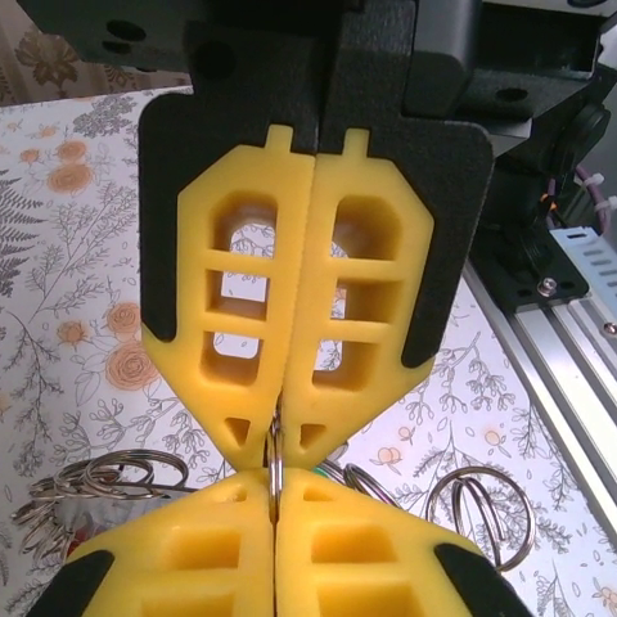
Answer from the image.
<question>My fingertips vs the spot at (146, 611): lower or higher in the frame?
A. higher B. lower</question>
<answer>A</answer>
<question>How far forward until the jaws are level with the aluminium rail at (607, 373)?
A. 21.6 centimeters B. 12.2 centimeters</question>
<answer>A</answer>
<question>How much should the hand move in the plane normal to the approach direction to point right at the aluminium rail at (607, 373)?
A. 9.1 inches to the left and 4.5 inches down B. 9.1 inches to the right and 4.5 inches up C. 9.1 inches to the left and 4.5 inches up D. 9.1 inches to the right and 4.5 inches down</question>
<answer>D</answer>
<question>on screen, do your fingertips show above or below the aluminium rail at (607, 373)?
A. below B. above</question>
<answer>A</answer>
